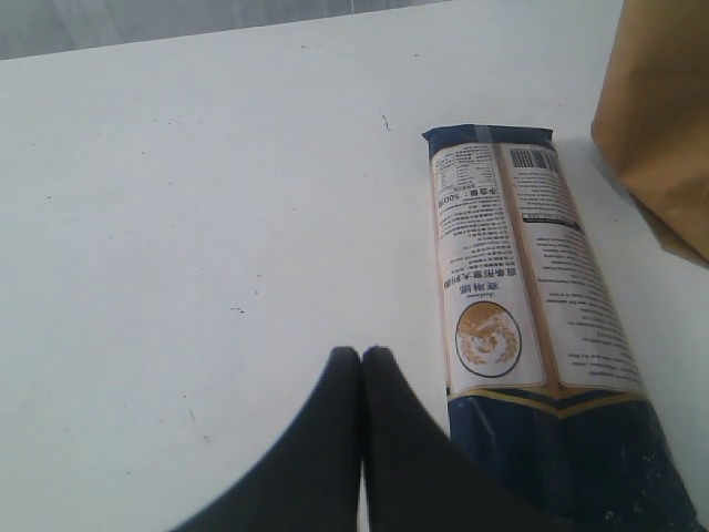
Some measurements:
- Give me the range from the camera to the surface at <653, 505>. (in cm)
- 21.2 centimeters
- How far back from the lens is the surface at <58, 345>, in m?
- 0.314 meters
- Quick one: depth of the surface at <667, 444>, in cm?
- 23.8 centimeters
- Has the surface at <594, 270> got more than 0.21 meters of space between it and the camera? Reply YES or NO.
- YES
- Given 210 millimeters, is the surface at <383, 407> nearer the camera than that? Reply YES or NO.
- YES
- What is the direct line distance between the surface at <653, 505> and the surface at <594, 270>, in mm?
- 126 millimeters
